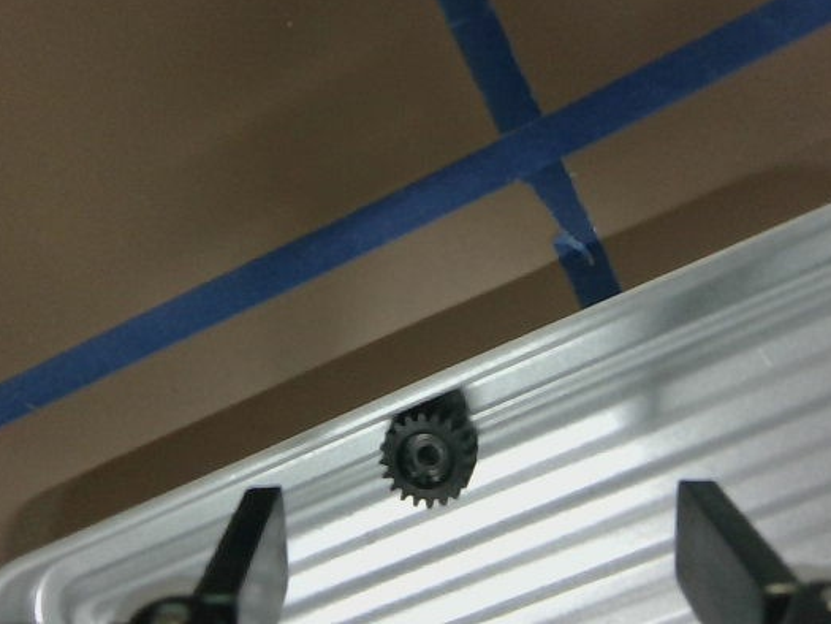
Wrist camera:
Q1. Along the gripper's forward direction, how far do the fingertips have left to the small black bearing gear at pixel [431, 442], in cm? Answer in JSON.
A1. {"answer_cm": 0.7}

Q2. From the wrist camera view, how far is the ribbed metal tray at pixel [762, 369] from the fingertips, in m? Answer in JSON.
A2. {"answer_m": 0.071}

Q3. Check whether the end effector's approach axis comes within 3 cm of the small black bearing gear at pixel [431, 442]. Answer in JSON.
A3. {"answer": true}

